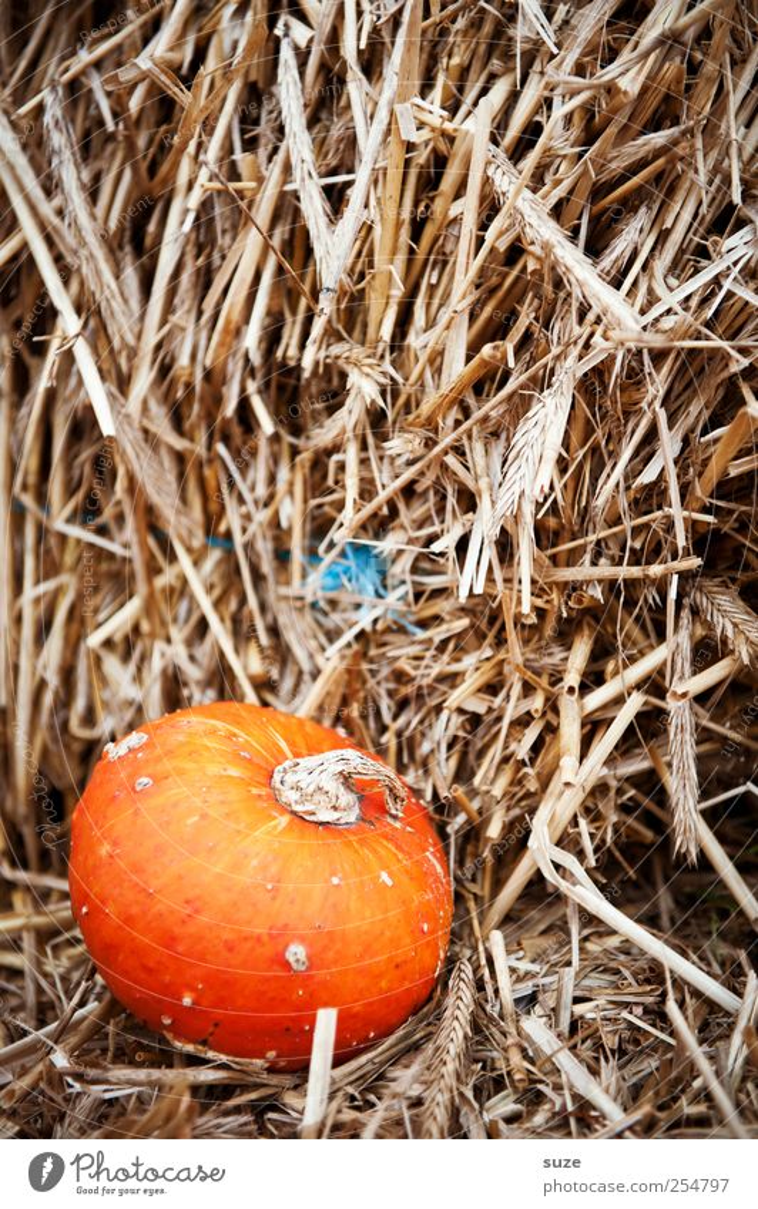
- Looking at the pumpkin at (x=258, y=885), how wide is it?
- The breadth of the pumpkin at (x=258, y=885) is about 17.1 centimeters.
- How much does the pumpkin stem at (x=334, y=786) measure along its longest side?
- Lengthwise, the pumpkin stem at (x=334, y=786) comes in at around 6.1 centimeters.
